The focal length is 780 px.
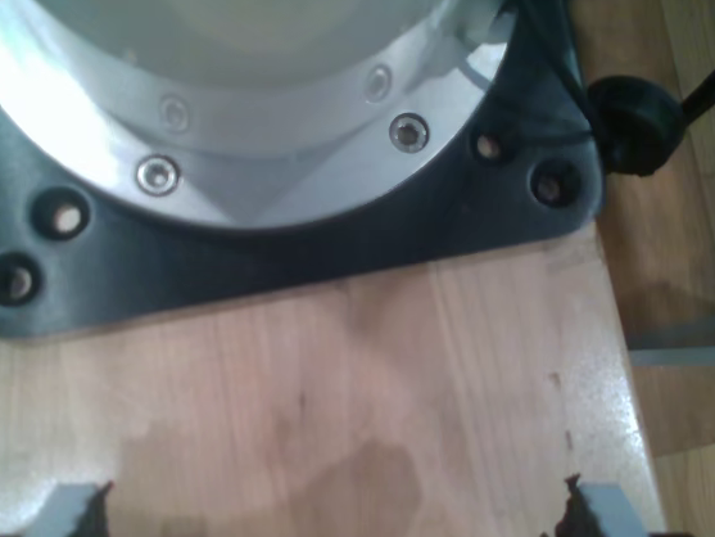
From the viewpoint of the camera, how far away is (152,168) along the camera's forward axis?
15.5 centimetres

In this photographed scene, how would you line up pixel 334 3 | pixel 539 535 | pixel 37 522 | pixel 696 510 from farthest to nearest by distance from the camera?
pixel 696 510 > pixel 539 535 > pixel 37 522 > pixel 334 3

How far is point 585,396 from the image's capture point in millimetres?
187

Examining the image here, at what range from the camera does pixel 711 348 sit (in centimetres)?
52.9

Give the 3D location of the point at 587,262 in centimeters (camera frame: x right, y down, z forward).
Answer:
(5.6, -0.1, 19.0)

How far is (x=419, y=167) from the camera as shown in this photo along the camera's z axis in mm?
167

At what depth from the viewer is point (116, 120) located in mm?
126

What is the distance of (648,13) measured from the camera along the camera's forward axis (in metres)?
1.04

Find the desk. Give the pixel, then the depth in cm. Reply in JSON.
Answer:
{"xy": [354, 401], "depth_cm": 18.0}

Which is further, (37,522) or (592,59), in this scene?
(592,59)

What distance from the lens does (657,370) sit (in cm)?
96.9

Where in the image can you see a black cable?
(643, 118)

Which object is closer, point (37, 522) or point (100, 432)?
point (37, 522)

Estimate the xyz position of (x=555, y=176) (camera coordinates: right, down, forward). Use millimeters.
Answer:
(48, -22, 190)

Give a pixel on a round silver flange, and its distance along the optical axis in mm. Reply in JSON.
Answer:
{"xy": [240, 130], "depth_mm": 116}

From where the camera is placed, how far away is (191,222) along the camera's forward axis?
6.40 inches

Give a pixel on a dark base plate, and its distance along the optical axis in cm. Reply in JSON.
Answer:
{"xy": [266, 265], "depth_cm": 16.4}

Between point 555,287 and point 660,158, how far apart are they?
0.134ft

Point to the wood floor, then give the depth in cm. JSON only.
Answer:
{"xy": [701, 414], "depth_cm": 97.3}

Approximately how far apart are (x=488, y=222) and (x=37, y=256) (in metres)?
0.10

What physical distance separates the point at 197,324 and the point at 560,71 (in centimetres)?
9.9
